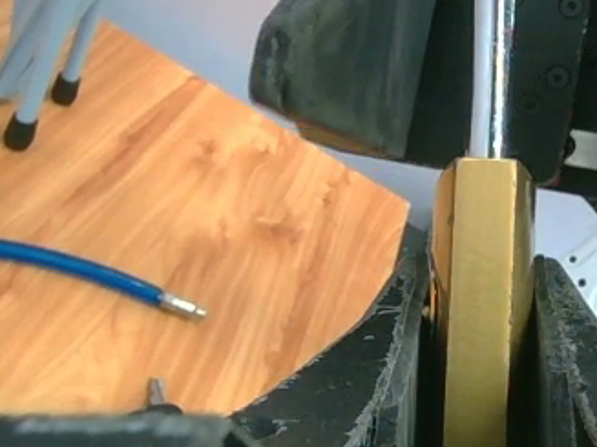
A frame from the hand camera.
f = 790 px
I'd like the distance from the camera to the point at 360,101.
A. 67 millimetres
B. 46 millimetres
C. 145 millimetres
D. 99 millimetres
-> C. 145 millimetres
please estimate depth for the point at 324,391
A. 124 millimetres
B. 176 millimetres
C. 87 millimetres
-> C. 87 millimetres
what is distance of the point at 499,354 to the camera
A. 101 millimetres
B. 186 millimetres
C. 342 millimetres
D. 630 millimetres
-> A. 101 millimetres
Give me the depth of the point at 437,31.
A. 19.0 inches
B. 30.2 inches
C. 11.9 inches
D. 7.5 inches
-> D. 7.5 inches
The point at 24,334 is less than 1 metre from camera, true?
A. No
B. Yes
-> B. Yes
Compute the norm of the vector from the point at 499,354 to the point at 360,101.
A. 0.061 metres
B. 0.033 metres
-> A. 0.061 metres
